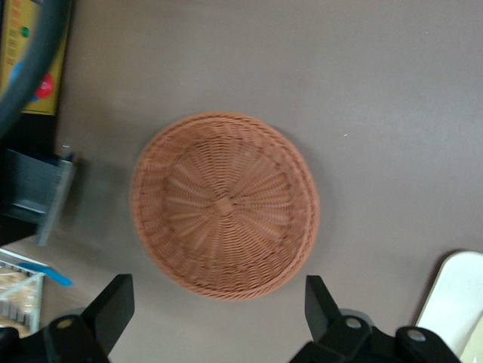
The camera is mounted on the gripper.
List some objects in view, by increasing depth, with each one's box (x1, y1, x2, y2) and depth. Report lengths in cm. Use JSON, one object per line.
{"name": "white plastic board", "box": [417, 252, 483, 356], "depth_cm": 44.4}
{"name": "brown wicker basket", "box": [131, 112, 319, 300], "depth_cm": 47.6}
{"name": "blue plastic handle", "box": [18, 262, 72, 287], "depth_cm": 59.1}
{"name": "white wire basket", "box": [0, 249, 45, 337], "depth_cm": 59.7}

